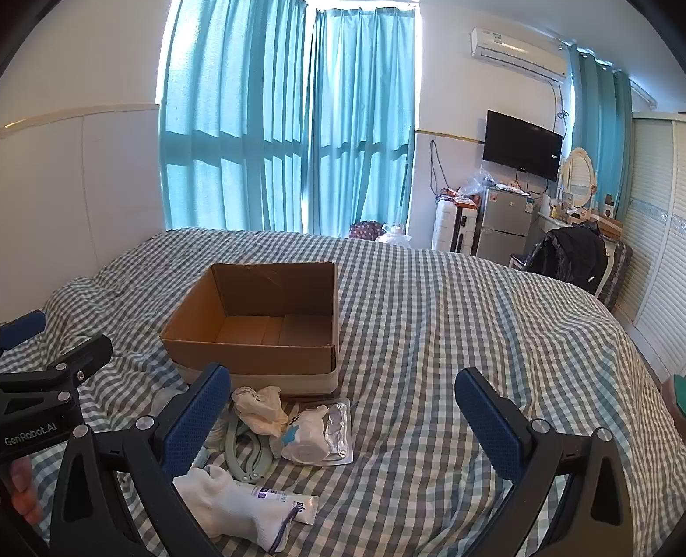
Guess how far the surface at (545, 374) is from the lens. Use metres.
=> Around 0.334 m.
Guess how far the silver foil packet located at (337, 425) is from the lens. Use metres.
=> Around 0.297 m.
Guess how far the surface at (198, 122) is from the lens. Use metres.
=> Around 0.961 m.
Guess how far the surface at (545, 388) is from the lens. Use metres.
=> Around 0.311 m.
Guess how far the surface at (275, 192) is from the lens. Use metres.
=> Around 1.798 m.
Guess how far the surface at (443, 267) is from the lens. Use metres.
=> Around 0.617 m.
